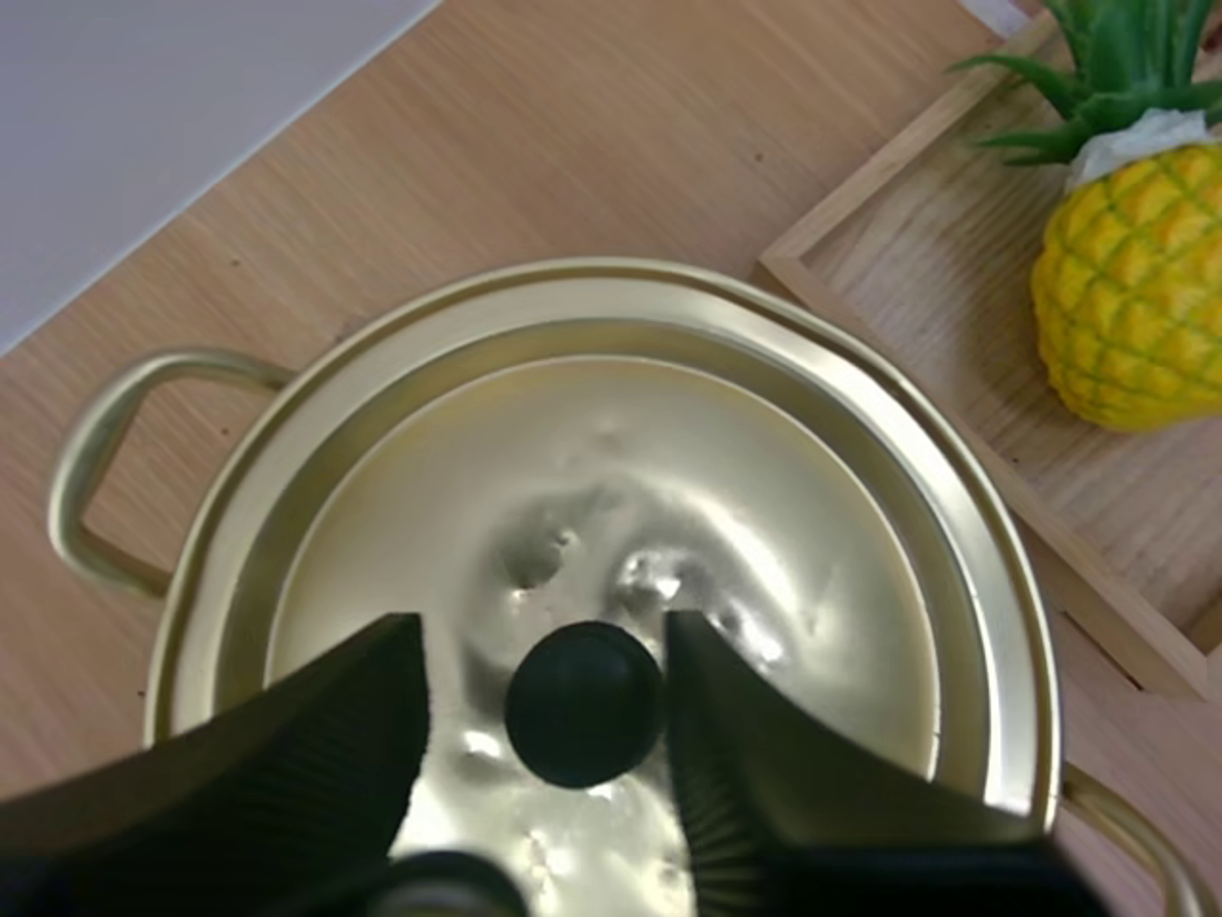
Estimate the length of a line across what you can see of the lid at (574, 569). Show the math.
Physical size: about 16.5 cm
Endpoints: (256, 425), (1053, 786)
Size in pixels = sqrt((1053 - 256)^2 + (786 - 425)^2) = 875 px
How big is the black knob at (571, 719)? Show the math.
Physical size: about 2.7 cm
Endpoints: (527, 764), (643, 648)
Size in pixels = sqrt((643 - 527)^2 + (764 - 648)^2) = 164 px
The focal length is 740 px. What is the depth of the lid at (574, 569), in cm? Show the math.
Distance from the camera = focal length * physical size / size in pixels = 740 * 16.5 / 875 = 14.0 cm
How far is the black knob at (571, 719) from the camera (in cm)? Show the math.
Distance from the camera = focal length * physical size / size in pixels = 740 * 2.7 / 164 = 12.2 cm
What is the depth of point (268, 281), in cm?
23.8
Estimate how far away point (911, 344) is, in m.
0.21
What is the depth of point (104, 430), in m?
0.14
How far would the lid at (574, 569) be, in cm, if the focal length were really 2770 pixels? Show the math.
Distance from the camera = focal length * physical size / size in pixels = 2770 * 16.5 / 875 = 52.2 cm
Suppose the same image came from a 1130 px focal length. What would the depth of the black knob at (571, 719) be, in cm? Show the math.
Distance from the camera = focal length * physical size / size in pixels = 1130 * 2.7 / 164 = 18.6 cm
